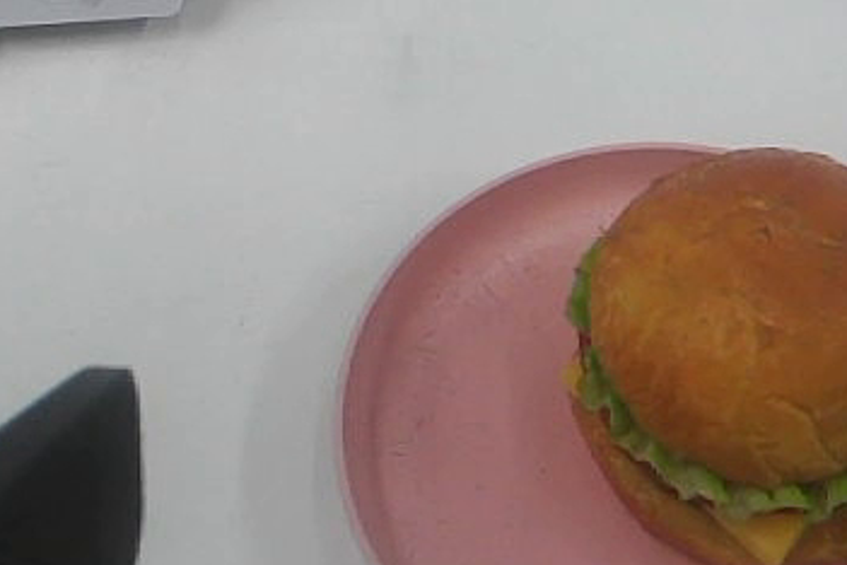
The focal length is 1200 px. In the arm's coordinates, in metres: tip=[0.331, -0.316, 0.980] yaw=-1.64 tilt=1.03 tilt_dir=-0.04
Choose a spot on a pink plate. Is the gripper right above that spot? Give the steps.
Pink plate: at (469, 457)
Spot straight below the gripper: below the picture
Error right in the picture ≈ -0.018 m
Error up in the picture ≈ 0.112 m
Picture right, in the arm's axes = (cos(yaw), sin(yaw)) = (cos(-1.64), sin(-1.64)) = (-0.069, -0.998)
Picture up, in the arm's axes = (-sin(yaw), cos(yaw)) = (0.998, -0.069)
Move = error right * picture right + error up * picture up = -0.018 * (-0.069, -0.998) + 0.112 * (0.998, -0.069) = (0.113, 0.010) m
Target = tip + move = (0.331, -0.316) + (0.113, 0.010) = (0.444, -0.306) m
Length of the move = sqrt(0.113^2 + 0.010^2) = 0.113 m
Lined up (within 0.02 m)? 0.113 >= 0.02, so no
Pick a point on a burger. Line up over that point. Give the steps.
Burger: at (768, 348)
Spot straight below the gripper: below the picture
Error right in the picture ≈ 0.062 m
Error up in the picture ≈ 0.100 m
Picture right, in the arm's axes = (cos(yaw), sin(yaw)) = (cos(-1.64), sin(-1.64)) = (-0.069, -0.998)
Picture up, in the arm's axes = (-sin(yaw), cos(yaw)) = (0.998, -0.069)
Move = error right * picture right + error up * picture up = 0.062 * (-0.069, -0.998) + 0.100 * (0.998, -0.069) = (0.096, -0.069) m
Target = tip + move = (0.331, -0.316) + (0.096, -0.069) = (0.427, -0.385) m
Length of the move = sqrt(0.096^2 + (-0.069)^2) = 0.118 m
Lined up before moving (within 0.02 m)? 0.118 >= 0.02, so no
